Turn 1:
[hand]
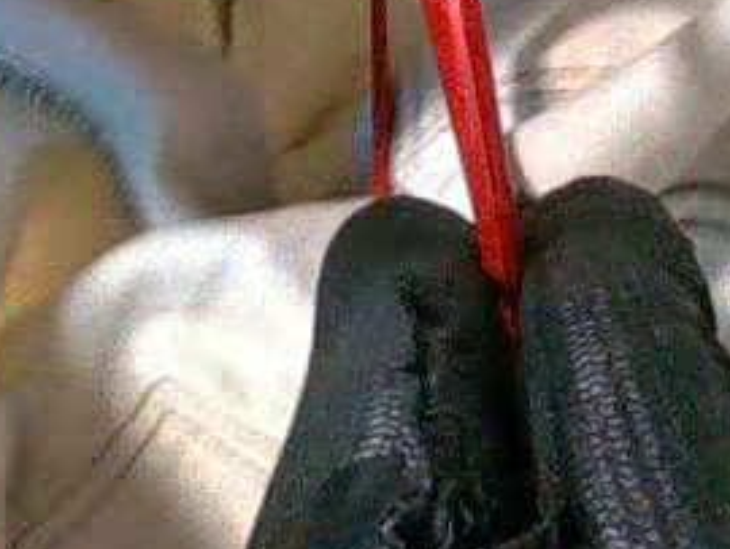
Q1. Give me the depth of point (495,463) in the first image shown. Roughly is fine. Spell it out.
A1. Sixty-seven millimetres

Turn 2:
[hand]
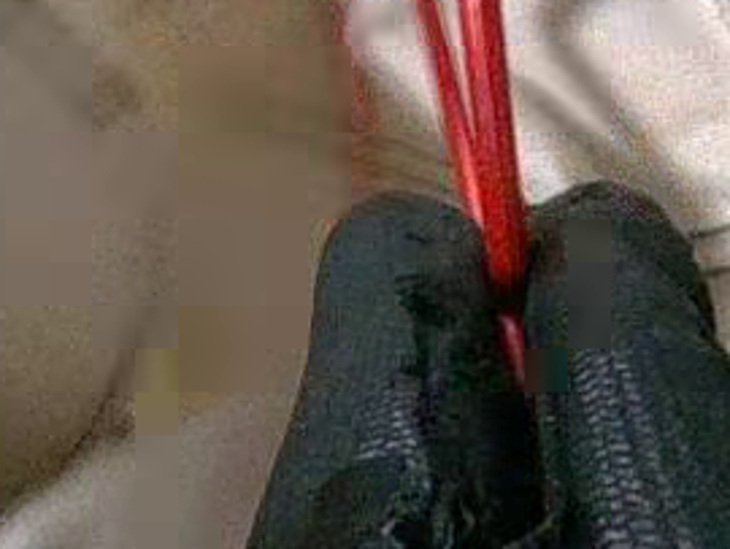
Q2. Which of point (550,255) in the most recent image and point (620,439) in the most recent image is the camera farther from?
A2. Point (550,255) in the most recent image

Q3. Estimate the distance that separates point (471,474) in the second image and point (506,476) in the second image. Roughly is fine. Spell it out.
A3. Three millimetres

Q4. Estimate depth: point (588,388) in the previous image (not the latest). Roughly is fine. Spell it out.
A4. Sixty-seven millimetres

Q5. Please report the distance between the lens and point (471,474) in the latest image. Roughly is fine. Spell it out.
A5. Sixty-four millimetres

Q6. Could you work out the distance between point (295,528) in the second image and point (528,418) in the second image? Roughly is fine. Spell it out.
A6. Seventeen millimetres

